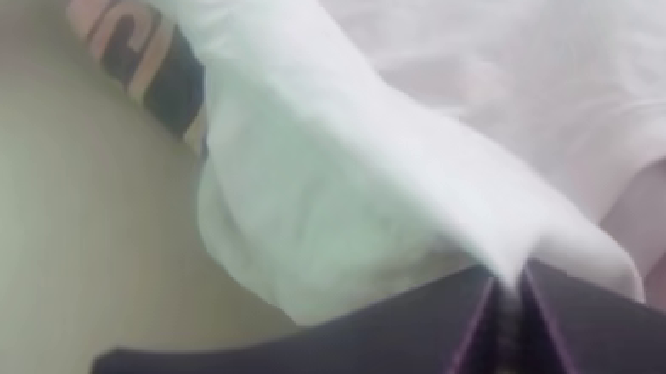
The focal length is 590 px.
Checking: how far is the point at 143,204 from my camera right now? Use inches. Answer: around 13 inches
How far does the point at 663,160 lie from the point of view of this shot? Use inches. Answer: around 8 inches
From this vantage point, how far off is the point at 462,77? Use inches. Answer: around 10 inches
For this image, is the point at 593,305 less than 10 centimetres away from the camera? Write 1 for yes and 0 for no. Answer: 1
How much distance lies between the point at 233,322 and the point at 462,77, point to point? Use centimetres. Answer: around 16 centimetres
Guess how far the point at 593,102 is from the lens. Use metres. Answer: around 0.22 metres
